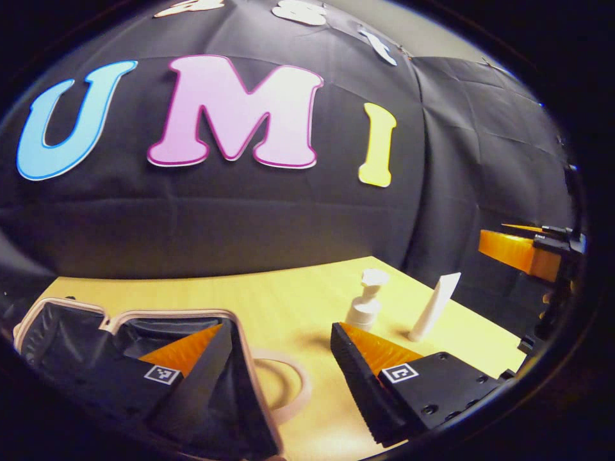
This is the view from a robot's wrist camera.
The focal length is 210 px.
distance camera to the tube located at x=433, y=308: 301 millimeters.
the pump bottle located at x=368, y=300 range from camera: 282 millimeters.
farther of the pale loop handle located at x=293, y=383 and the surface at x=435, y=210: The surface at x=435, y=210.
